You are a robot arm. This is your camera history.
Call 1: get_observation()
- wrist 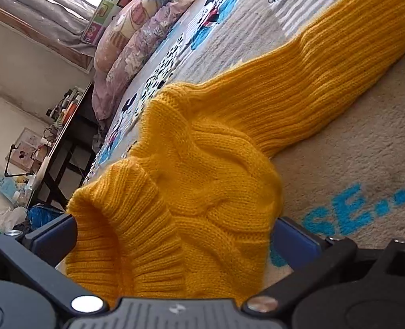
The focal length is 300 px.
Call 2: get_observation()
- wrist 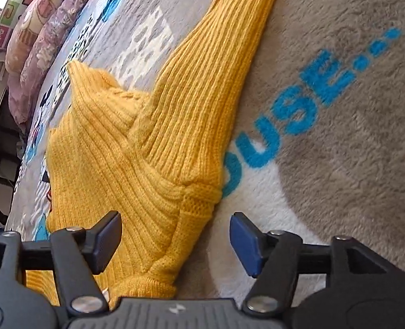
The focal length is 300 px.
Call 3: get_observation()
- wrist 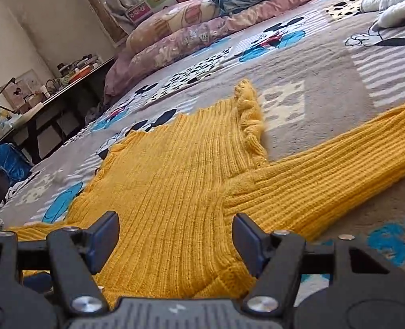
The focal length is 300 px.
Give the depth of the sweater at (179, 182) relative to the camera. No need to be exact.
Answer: approximately 12 in
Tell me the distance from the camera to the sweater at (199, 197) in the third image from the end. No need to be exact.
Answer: approximately 6 in
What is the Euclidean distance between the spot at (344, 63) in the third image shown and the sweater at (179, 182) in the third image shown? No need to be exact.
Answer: approximately 11 in
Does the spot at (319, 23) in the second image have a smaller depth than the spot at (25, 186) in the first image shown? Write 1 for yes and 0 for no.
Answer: 1
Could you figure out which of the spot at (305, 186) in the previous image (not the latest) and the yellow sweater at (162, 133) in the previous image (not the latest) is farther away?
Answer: the yellow sweater at (162, 133) in the previous image (not the latest)
